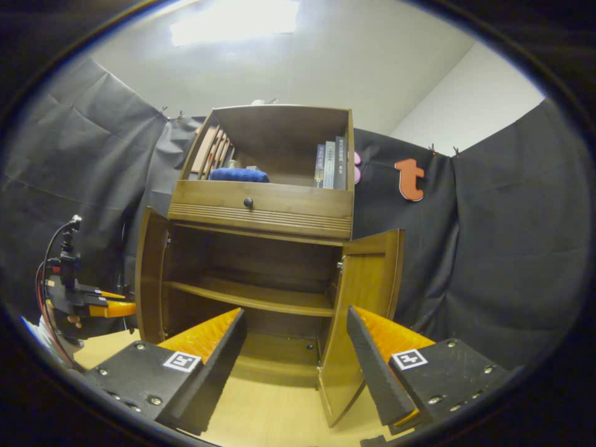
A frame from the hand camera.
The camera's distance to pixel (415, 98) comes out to 170.5 centimeters.
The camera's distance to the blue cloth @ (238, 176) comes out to 60.5 centimeters.
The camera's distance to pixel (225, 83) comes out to 166.9 centimeters.
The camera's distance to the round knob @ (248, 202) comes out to 53.9 centimeters.
